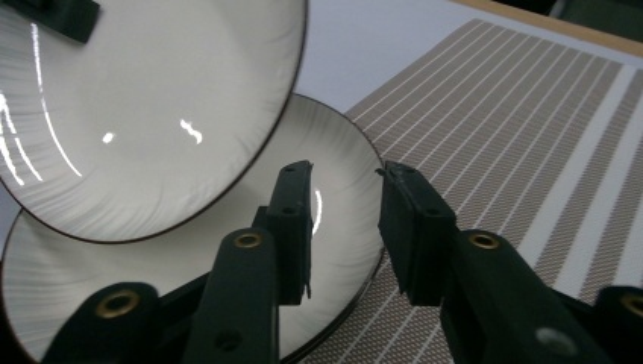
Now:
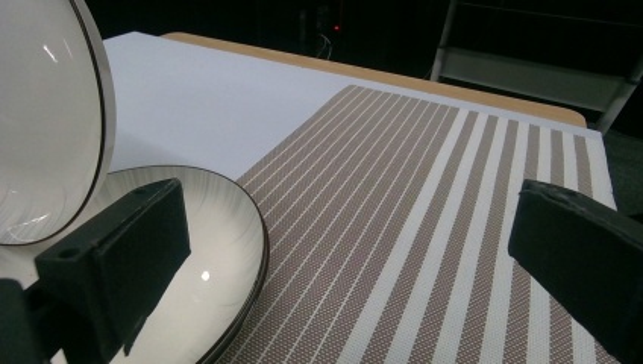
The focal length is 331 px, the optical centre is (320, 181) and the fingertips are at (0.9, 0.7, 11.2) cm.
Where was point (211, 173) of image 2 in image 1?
[319, 105]
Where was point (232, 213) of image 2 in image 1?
[344, 153]
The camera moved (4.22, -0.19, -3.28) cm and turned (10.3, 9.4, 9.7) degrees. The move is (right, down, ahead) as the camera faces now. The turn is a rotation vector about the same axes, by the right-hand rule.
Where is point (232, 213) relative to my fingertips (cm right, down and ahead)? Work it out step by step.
In image 1: (344, 153)
Lens distortion: small
Corrected for the turn = (344, 153) rotated by (-10.3, -9.4, -9.7) degrees = (290, 213)
Shift in x = 290 - 232 = 58 px
Pixels from centre = 290 - 320 = -30 px
Depth = (focal length × move right - pixels from centre × move ahead) / shift = (331 × 4.22 - (-30) × (-3.28)) / 58 = (1396.82 - 98.4) / 58 = 1298.42 / 58 = 22.4 cm
Right of the camera = (x - centre x) × depth / focal length = (232 - 320) × 22.4 / 331 = -6.0 cm
Down from the camera = (y - centre y) × depth / focal length = (213 - 181) × 22.4 / 331 = 2.2 cm
Offset = (right, down, depth) - fingertips = (-6.0, 2.2, 22.4) - (0.9, 0.7, 11.2) = (-6.9, 1.5, 11.2) cm
Would closing now pinch that exact spot? no
